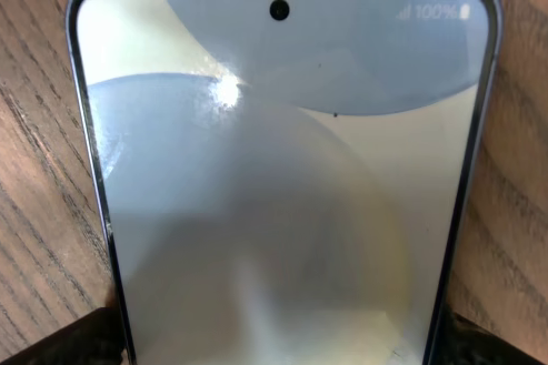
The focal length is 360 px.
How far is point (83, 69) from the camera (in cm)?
6.6
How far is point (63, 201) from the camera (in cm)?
8.6
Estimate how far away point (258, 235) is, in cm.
8.0
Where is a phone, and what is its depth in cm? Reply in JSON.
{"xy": [282, 112], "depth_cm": 6.9}
